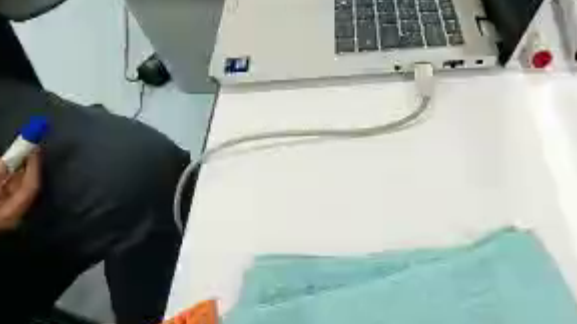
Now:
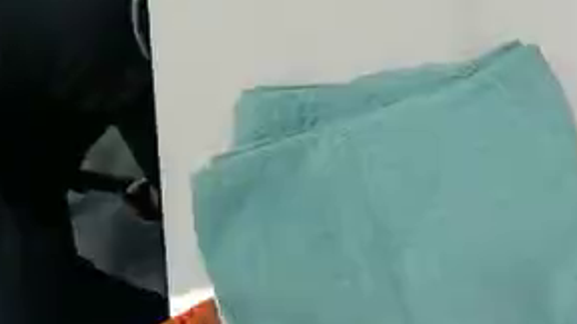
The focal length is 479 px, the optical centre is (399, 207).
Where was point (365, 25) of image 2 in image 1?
[400, 236]
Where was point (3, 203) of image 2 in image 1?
out of view
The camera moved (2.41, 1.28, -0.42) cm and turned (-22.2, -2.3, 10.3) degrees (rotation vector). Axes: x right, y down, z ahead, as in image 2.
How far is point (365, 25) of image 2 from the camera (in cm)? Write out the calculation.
In image 1: (400, 236)
Lens distortion: small
With the camera's turn undone = (400, 236) rotated by (22.2, 2.3, -10.3) degrees = (408, 43)
Disparity in x = 408 - 365 = 43 px
Pixels from centre = 408 - 399 = 9 px
Depth = (focal length * move right - pixels from centre * move ahead) / disparity = (479 * 2.41 - 9 * (-0.42)) / 43 = (1154.39 - (-3.78)) / 43 = 1158.17 / 43 = 26.9 cm
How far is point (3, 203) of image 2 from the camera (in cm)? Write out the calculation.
In image 1: out of view, so can't triangulate
Depth by eye: about 53.8 cm
